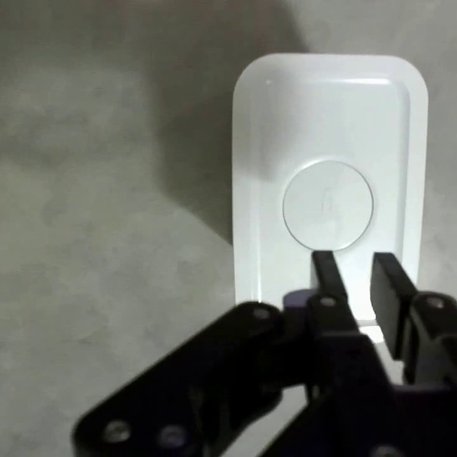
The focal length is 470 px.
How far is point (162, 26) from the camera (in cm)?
38.4
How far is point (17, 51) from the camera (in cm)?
37.9
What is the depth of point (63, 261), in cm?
41.3
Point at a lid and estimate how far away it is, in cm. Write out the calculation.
Position in the image: (337, 120)
Edge pixels: (232, 194), (423, 201)
Apparent span = √((423 - 232)² + (201 - 194)²) = 191 px
Real span ≈ 10.7 cm
Distance = focal length × real span / apparent span = 470 × 10.7 / 191 = 26.3 cm
